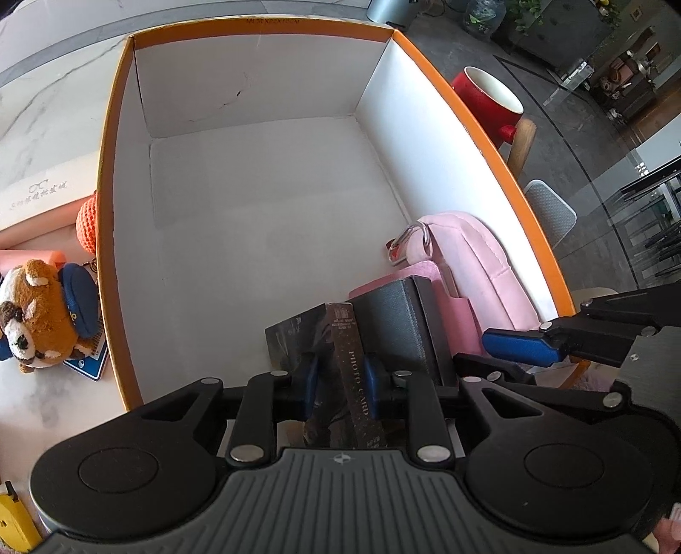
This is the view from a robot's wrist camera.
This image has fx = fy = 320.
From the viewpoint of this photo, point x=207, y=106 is 23.5 centimeters away.
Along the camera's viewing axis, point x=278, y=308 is 23.2 centimeters out.
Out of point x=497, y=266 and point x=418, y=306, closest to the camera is point x=418, y=306.
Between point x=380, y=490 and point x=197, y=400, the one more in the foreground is point x=380, y=490.
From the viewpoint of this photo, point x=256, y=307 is 22.7 centimeters away.
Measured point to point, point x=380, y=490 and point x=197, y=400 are 5.7 centimeters apart.
